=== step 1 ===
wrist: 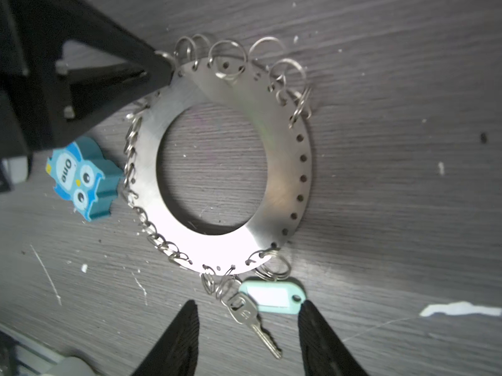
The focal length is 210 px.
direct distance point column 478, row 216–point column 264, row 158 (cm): 11.4
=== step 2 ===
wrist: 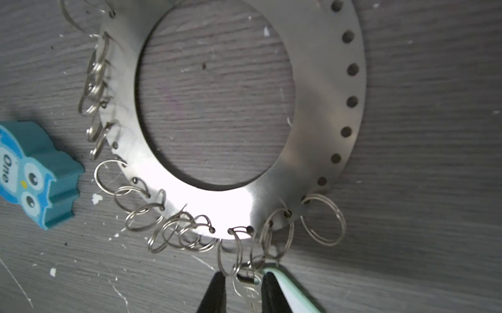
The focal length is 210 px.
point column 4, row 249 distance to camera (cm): 19.7
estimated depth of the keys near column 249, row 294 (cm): 12.2
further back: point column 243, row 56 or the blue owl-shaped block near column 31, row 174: blue owl-shaped block near column 31, row 174
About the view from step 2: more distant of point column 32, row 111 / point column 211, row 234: point column 32, row 111
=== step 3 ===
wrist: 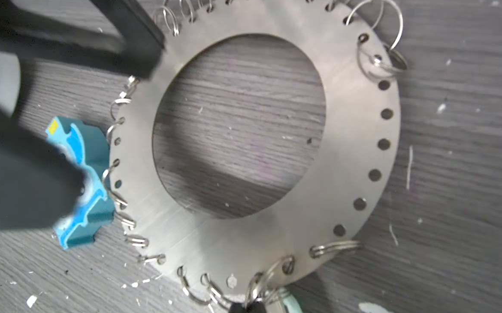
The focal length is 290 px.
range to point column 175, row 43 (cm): 16.4
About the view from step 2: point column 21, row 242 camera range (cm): 18.5
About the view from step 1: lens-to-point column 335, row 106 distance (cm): 12.1
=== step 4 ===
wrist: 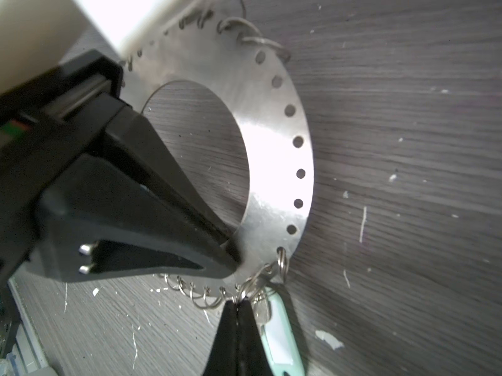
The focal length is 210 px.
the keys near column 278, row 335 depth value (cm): 11.2
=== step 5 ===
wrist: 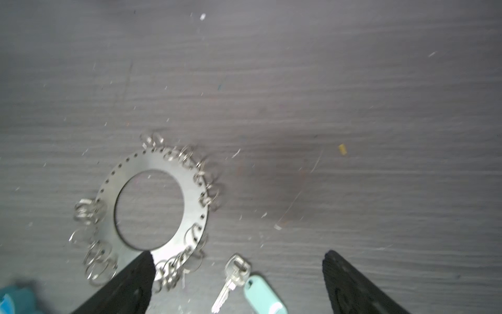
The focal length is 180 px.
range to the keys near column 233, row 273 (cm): 17.8
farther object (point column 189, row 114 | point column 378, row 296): point column 189, row 114
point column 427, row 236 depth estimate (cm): 16.8
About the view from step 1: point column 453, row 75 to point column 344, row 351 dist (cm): 12.5
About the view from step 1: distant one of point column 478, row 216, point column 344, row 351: point column 478, row 216
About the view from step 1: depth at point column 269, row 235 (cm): 14.0
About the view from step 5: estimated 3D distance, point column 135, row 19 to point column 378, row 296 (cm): 40.2
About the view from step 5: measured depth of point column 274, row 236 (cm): 18.3
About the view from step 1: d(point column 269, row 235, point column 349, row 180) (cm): 5.9
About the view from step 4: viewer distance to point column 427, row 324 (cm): 9.2
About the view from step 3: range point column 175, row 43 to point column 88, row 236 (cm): 12.5
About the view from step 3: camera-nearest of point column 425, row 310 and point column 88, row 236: point column 425, row 310
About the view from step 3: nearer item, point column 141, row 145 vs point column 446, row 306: point column 446, row 306
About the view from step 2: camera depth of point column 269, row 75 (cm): 9.6
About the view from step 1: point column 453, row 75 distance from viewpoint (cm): 10.2
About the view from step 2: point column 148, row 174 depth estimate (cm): 12.5
